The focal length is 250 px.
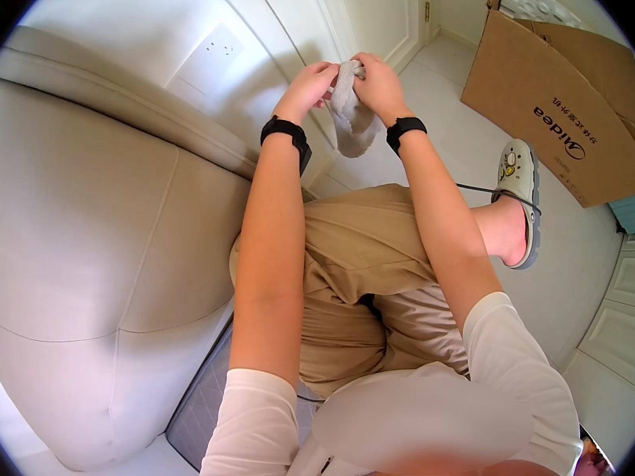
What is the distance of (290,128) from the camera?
0.986 feet

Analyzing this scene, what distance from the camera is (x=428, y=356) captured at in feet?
1.21

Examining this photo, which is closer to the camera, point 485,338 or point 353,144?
point 485,338

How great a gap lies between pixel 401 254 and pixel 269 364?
22.2 centimetres

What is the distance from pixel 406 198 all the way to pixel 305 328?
262mm

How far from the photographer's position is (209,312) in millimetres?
392

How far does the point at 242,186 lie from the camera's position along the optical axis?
0.33 metres

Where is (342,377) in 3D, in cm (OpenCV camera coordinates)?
(4.6, 25.5, 39.2)

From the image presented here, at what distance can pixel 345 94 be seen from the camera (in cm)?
35.8

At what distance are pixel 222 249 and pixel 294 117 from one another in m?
0.21

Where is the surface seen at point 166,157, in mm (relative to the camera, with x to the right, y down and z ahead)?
(-160, -87, 213)

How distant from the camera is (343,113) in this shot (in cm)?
38.4

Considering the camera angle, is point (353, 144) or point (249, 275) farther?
point (353, 144)

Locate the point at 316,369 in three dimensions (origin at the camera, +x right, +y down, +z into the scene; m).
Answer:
(-0.002, 0.234, 0.390)

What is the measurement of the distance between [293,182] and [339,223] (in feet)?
0.27

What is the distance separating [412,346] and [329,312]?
180 millimetres

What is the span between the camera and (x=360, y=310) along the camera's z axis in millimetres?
403

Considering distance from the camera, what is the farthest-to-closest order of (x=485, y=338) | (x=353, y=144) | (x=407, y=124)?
(x=353, y=144) > (x=407, y=124) > (x=485, y=338)

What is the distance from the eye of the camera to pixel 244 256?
0.856 feet

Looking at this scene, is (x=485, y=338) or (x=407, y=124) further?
(x=407, y=124)

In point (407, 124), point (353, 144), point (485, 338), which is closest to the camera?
point (485, 338)

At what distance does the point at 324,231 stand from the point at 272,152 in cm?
12.1

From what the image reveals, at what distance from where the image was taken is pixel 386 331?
0.45 meters
